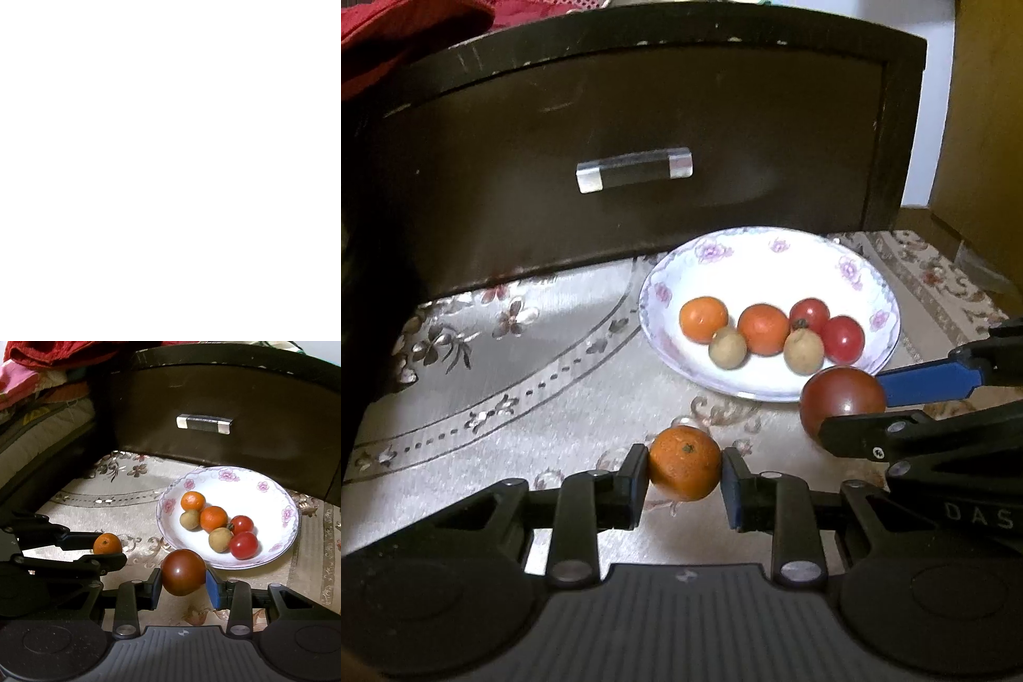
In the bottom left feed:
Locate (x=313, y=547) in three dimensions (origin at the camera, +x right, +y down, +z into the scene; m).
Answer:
(0.188, 0.044, 0.204)

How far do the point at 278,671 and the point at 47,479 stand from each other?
0.444 meters

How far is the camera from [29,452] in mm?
300

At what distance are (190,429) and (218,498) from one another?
134 millimetres

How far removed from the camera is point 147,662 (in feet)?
0.129

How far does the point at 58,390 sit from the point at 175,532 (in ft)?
1.270

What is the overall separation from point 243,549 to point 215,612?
73mm

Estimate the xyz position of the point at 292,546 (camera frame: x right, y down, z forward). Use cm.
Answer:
(15.7, 4.3, 21.3)

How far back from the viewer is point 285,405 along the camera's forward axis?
0.672ft

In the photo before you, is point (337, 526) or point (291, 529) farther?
point (337, 526)

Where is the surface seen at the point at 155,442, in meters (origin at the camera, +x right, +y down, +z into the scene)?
(-0.033, -0.140, 0.382)

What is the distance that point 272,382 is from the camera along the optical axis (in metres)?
0.194

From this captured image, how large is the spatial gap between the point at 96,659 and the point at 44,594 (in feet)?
0.205

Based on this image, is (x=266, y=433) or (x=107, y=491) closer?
(x=266, y=433)

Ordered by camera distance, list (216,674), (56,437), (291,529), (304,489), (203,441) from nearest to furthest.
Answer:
(216,674), (291,529), (304,489), (203,441), (56,437)

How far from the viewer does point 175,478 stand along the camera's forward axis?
343 millimetres

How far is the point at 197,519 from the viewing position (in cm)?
23.9

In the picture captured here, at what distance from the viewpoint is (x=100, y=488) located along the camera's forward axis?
14.09 inches

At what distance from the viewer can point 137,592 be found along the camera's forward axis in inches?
3.74

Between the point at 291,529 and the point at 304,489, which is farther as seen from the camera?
the point at 304,489

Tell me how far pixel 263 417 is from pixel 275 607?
26.6cm

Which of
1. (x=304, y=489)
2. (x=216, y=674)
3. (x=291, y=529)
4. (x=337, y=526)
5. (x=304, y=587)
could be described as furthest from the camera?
(x=304, y=489)

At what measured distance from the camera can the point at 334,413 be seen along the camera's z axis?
166 mm
